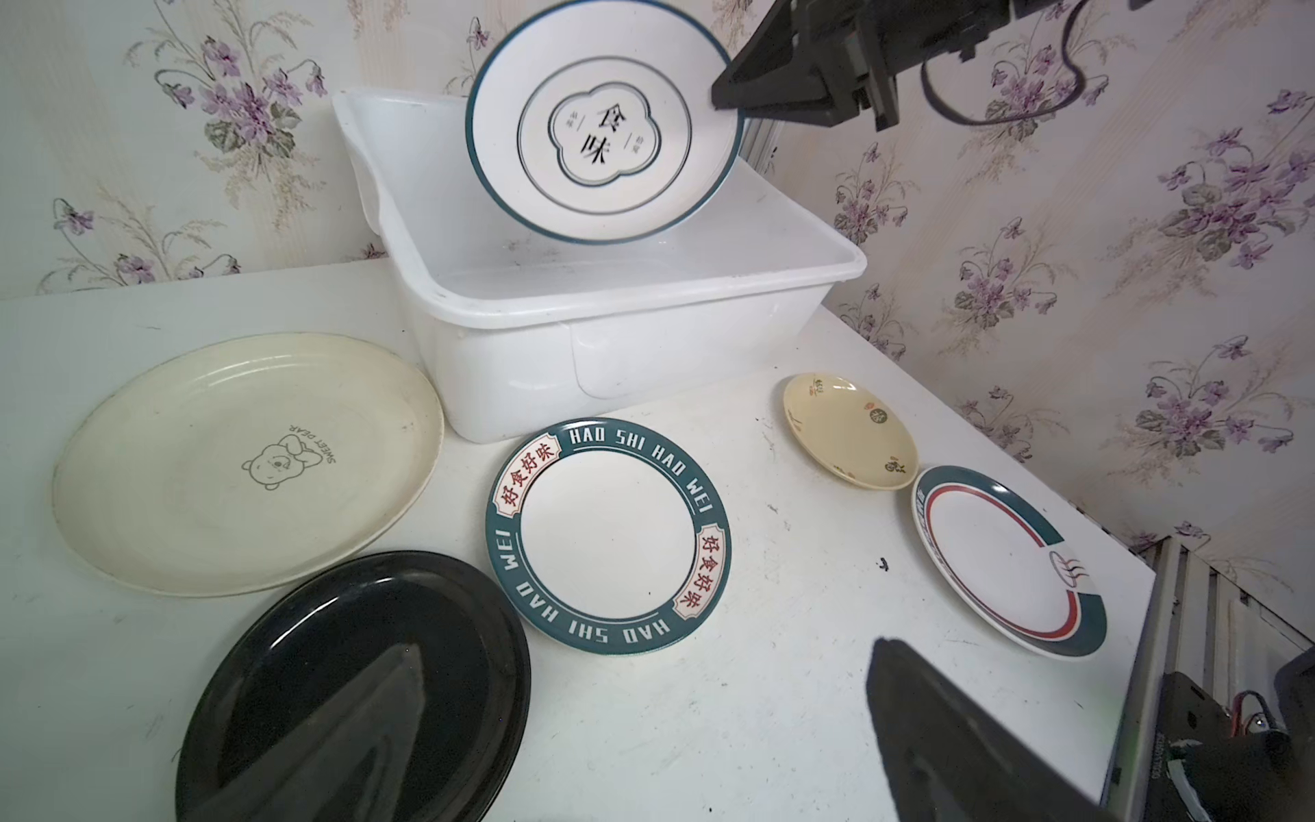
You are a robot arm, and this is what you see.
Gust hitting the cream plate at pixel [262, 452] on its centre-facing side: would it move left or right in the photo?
left
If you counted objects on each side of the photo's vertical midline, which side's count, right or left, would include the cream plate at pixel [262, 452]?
left
